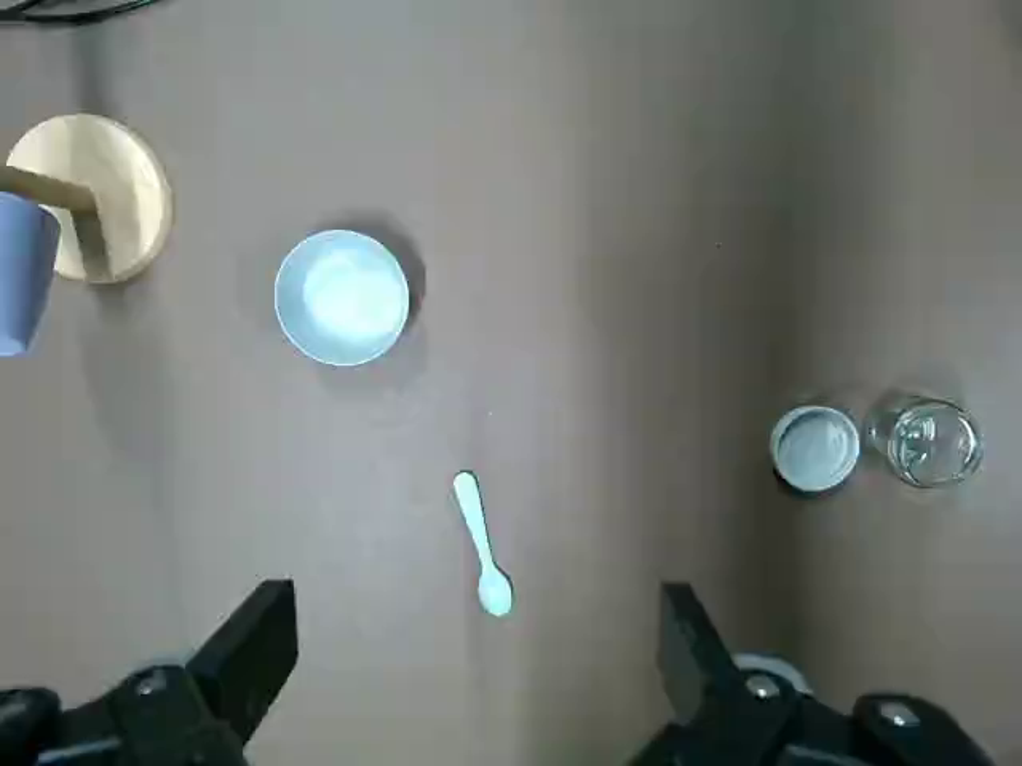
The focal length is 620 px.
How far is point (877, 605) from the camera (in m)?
0.64
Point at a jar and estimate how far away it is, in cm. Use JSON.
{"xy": [933, 442], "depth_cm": 58.9}
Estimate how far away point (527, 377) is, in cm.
60.5
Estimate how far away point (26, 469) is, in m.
0.61
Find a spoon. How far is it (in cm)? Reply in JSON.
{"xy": [484, 551], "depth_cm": 62.7}
